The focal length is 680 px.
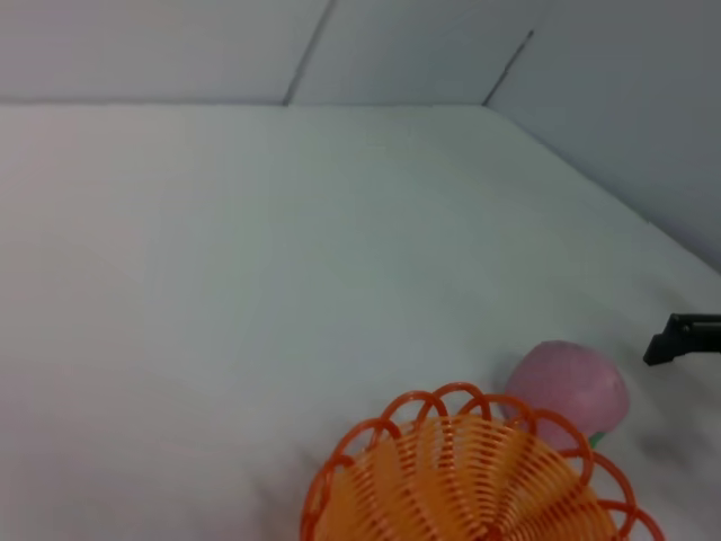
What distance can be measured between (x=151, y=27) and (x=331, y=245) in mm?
170

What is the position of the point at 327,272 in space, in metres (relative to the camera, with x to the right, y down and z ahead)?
(-0.015, -0.001, 0.406)

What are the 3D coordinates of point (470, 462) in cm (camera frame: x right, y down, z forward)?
(5.3, 8.5, 30.9)

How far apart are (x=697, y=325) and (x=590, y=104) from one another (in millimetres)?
439

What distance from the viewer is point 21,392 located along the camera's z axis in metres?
0.26

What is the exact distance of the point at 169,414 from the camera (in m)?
0.28

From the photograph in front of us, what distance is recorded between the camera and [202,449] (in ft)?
0.89

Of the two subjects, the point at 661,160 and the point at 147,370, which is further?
the point at 661,160

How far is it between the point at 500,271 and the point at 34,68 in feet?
1.09

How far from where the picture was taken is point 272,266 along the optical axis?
38.5 cm

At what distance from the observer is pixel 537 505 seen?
311mm

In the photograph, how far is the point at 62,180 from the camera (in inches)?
14.21

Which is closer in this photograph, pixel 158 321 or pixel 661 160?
pixel 158 321

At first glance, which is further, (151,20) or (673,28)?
(673,28)

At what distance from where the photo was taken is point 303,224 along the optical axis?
0.43 metres

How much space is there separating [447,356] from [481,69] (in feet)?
1.53

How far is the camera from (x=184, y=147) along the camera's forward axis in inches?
17.41

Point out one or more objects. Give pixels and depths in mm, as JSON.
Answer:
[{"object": "basket", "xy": [473, 485], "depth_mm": 307}]
